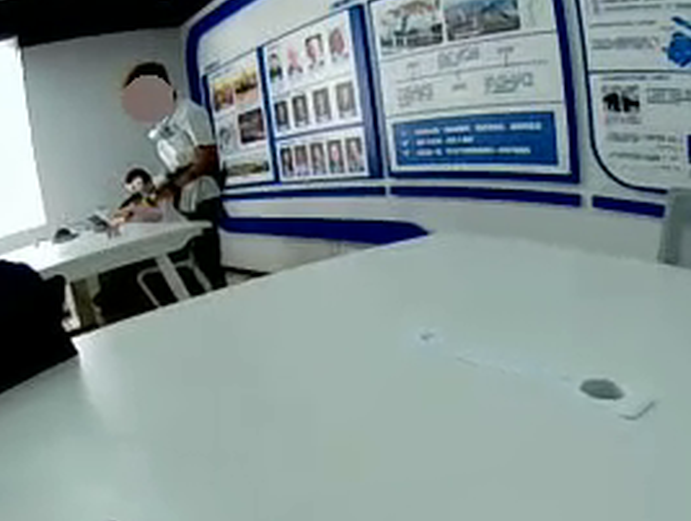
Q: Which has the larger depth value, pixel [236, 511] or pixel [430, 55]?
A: pixel [430, 55]
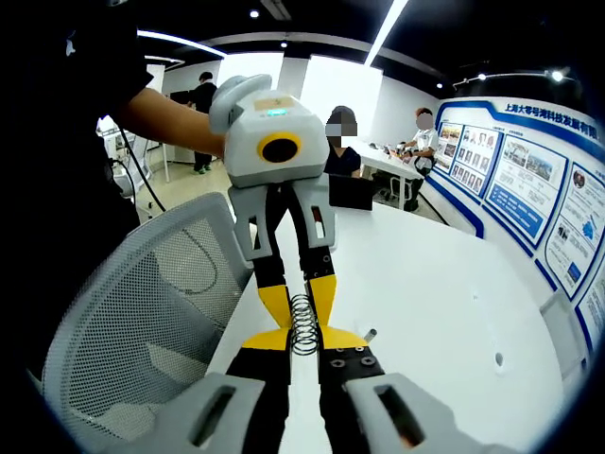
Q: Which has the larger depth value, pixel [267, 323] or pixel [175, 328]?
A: pixel [267, 323]
